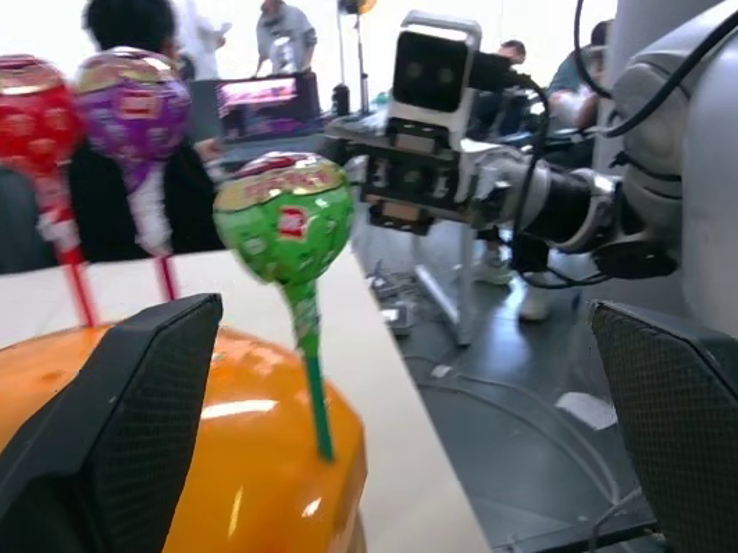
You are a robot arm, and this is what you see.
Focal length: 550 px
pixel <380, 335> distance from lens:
23in
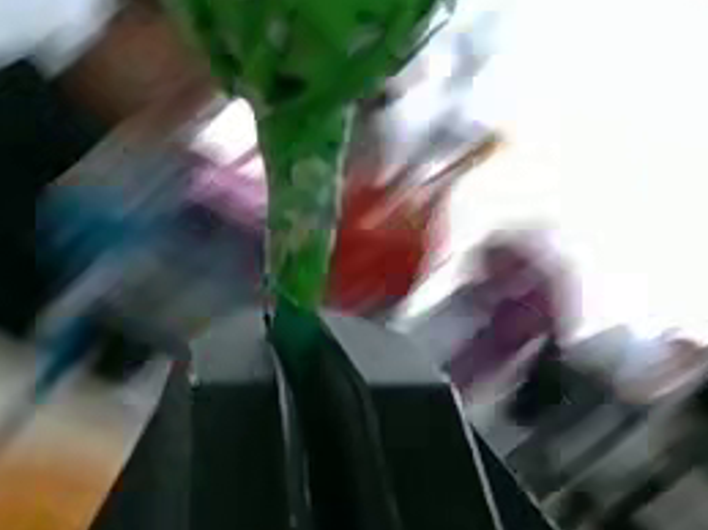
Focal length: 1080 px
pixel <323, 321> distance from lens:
4in
